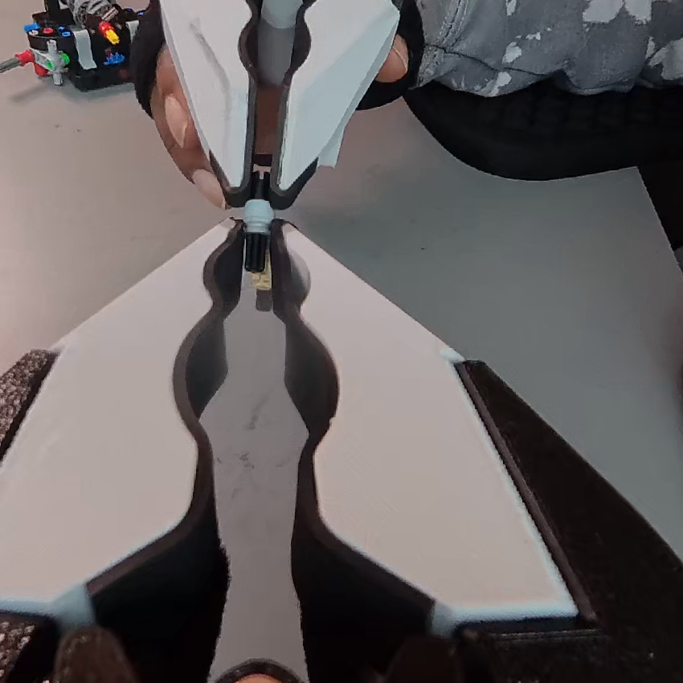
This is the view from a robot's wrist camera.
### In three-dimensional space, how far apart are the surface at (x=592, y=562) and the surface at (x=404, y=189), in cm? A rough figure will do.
~29 cm

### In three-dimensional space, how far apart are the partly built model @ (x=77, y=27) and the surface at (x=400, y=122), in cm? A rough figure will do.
~20 cm

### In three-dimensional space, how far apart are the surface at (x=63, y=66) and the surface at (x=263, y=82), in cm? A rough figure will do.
~18 cm

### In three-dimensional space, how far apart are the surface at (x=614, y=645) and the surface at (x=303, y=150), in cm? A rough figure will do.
~11 cm

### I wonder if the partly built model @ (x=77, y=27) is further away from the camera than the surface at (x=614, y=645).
Yep.

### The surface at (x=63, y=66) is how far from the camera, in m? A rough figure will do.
The surface at (x=63, y=66) sits about 0.34 m away.

